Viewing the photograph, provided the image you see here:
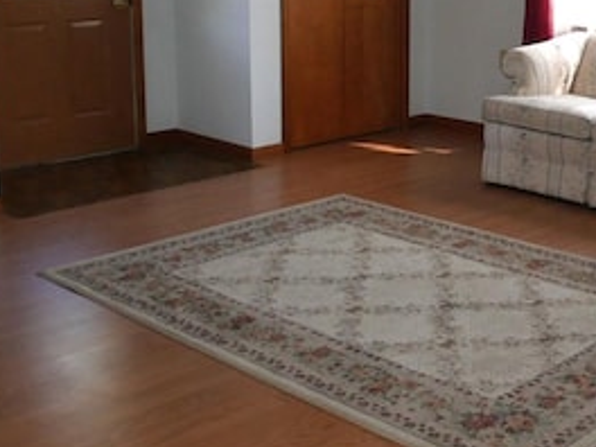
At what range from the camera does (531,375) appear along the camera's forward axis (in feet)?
11.1

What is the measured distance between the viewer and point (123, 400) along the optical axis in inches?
132

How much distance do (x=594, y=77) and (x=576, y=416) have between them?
2.97 meters

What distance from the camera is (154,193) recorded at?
5.70 meters

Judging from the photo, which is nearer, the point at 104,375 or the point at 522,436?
the point at 522,436

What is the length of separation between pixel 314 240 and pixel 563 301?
1.26 metres

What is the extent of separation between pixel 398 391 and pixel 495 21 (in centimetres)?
392

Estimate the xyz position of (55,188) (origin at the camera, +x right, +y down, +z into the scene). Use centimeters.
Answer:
(-128, -20, 589)

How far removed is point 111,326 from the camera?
394 centimetres

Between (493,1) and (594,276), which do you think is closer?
(594,276)

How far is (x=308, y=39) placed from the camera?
6.45 meters

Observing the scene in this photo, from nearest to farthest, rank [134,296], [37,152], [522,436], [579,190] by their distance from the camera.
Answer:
[522,436] → [134,296] → [579,190] → [37,152]

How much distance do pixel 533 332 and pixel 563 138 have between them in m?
1.74

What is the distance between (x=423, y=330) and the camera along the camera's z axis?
3.76 meters

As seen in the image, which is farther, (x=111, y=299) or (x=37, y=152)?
(x=37, y=152)

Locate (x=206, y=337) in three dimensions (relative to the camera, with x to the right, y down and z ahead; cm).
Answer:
(-30, 39, 377)

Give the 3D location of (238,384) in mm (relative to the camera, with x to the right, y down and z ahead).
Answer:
(-178, 500, 3431)

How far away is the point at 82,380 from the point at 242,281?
94 cm

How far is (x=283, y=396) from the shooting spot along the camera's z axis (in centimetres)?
334

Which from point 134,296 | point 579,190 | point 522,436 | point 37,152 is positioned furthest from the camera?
point 37,152

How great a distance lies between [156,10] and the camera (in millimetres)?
6667

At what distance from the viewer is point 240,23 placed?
619 centimetres

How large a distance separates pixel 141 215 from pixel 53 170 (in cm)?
124
